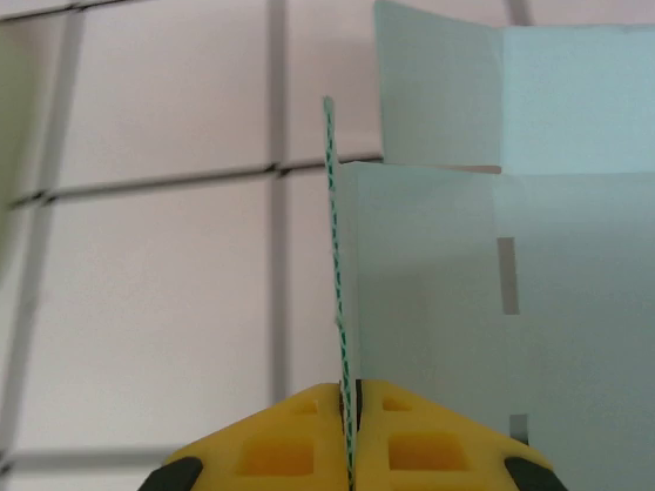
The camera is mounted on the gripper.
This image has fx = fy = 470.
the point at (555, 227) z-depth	0.153 meters
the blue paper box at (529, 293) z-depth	0.148 meters
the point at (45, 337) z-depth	0.176 meters
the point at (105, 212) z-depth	0.188 meters
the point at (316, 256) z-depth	0.166 meters
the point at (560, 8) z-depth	0.179 meters
